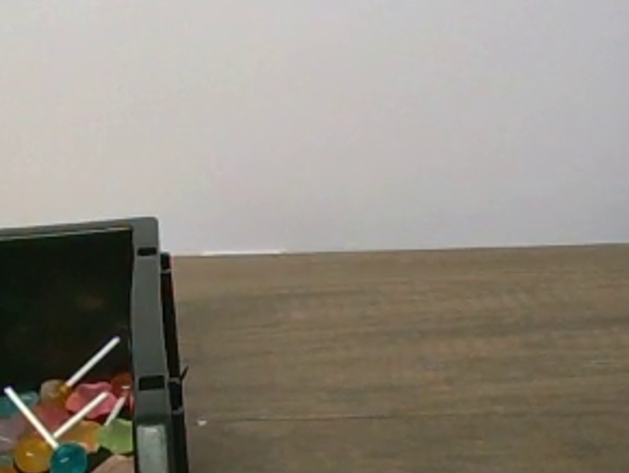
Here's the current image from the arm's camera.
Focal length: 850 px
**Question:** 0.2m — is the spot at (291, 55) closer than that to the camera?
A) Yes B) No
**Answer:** B

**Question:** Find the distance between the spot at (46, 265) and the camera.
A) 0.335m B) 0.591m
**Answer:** A

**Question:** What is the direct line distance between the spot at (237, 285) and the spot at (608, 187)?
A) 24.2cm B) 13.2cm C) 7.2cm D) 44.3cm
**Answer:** A

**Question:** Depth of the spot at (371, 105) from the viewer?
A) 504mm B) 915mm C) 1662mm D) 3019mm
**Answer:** A

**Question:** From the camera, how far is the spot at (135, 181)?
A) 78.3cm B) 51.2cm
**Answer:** B

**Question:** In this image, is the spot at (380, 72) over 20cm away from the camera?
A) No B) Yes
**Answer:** B

